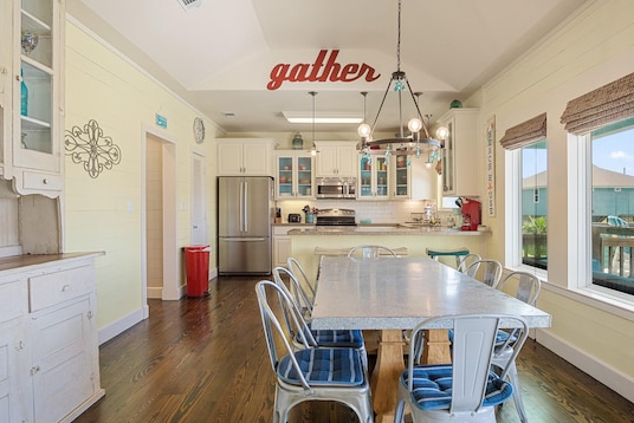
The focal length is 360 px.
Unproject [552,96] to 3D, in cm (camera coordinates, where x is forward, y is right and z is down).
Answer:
(293, 199, -97)

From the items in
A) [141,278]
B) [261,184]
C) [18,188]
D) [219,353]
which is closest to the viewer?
[18,188]

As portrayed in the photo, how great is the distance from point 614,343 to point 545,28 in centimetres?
247

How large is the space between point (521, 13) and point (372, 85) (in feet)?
6.27

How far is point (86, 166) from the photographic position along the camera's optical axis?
126 inches

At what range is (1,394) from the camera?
1.71 metres

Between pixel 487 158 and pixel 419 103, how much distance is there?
56.4 inches

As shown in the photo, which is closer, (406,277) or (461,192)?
(406,277)

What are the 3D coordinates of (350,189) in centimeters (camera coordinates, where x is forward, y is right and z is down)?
(674, 64, -41)

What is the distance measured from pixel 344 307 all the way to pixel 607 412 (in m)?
1.78

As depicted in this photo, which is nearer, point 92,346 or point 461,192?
point 92,346

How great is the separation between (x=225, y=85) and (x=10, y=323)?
3.56 m

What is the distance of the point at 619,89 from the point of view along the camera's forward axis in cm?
221

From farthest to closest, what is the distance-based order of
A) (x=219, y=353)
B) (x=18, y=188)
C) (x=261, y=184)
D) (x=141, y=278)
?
(x=261, y=184)
(x=141, y=278)
(x=219, y=353)
(x=18, y=188)

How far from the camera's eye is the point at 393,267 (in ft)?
8.89

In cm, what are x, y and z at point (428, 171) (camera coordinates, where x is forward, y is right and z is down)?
(646, 204, -72)

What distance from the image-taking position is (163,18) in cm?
333

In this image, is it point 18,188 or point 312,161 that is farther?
point 312,161

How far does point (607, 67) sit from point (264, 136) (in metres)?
5.66

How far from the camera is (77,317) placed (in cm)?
220

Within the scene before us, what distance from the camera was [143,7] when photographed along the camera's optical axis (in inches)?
122

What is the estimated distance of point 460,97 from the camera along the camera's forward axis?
4.78 meters

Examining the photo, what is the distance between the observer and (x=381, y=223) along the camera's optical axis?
22.8 feet
